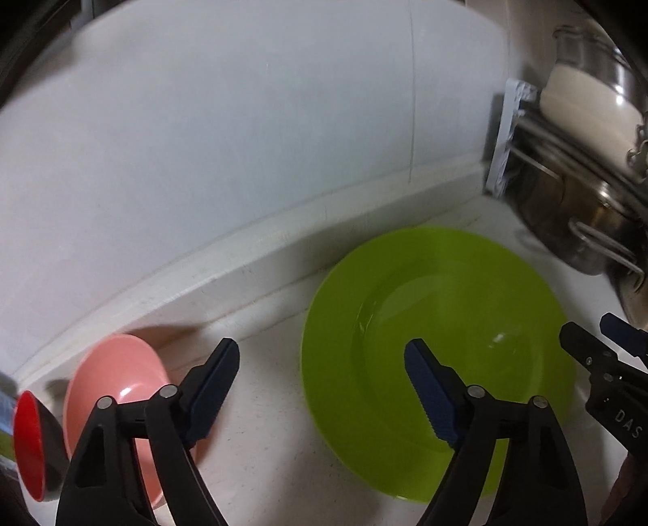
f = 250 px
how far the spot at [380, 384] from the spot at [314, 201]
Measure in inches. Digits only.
5.5
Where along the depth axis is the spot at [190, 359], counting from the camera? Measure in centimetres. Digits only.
17.5
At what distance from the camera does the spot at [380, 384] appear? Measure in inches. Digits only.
5.7
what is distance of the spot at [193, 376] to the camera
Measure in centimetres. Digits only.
7.8
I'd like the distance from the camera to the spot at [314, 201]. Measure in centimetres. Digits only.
18.8
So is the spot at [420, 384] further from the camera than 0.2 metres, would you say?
No.
